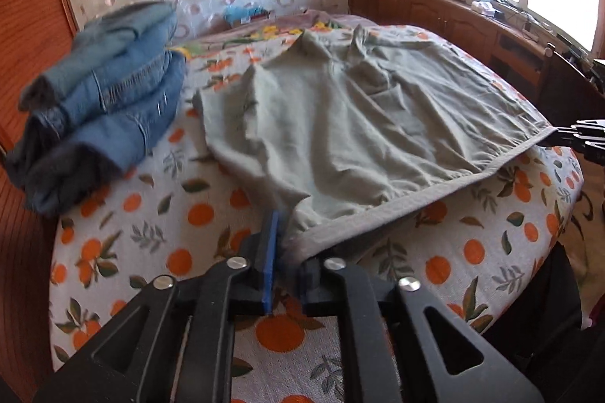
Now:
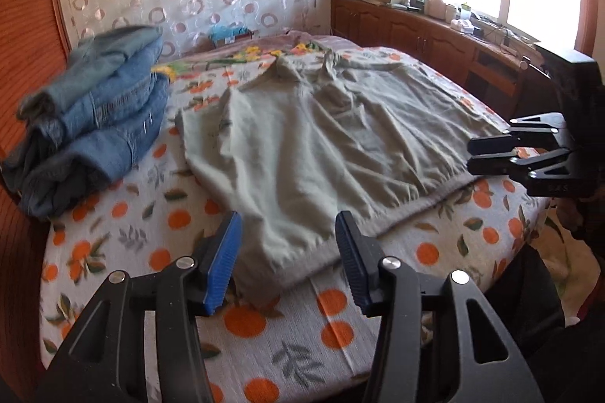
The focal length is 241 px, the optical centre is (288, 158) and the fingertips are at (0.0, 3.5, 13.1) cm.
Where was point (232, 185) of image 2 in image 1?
[263, 171]
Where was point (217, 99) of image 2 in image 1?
[239, 77]
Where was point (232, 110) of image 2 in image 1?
[257, 88]
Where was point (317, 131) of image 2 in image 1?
[354, 111]
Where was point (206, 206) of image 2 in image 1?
[231, 199]
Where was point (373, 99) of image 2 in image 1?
[409, 79]
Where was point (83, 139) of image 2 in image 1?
[89, 126]
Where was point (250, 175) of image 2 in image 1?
[283, 159]
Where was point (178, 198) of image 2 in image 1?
[199, 189]
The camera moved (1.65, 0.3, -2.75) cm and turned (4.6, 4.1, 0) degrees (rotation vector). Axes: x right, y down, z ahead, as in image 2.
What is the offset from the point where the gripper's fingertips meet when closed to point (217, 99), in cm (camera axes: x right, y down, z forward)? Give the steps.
In image 1: (239, 77)
Lens distortion: small
With the camera's turn undone = (239, 77) rotated by (-4.6, -4.1, 0) degrees = (222, 97)
Disparity in x = 222 - 217 = 5 px, too small to triangulate
Depth ~ 34.0 cm
Right of the camera ~ -10.6 cm
Down from the camera ~ -8.9 cm
From the fingertips = (right, down, depth) - fingertips = (-10.6, -8.9, 34.0) - (0.0, 3.5, 13.1) = (-10.6, -12.4, 20.9) cm
Between the fingers? no
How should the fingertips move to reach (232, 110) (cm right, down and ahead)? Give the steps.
In image 1: (257, 88)
Lens distortion: small
With the camera's turn undone = (257, 88) rotated by (-4.6, -4.1, 0) degrees = (240, 108)
Disparity in x = 240 - 232 = 8 px, too small to triangulate
Depth ~ 27.8 cm
Right of the camera ~ -6.8 cm
Down from the camera ~ -5.8 cm
From the fingertips = (right, down, depth) - fingertips = (-6.8, -5.8, 27.8) - (0.0, 3.5, 13.1) = (-6.8, -9.3, 14.7) cm
Between the fingers? no
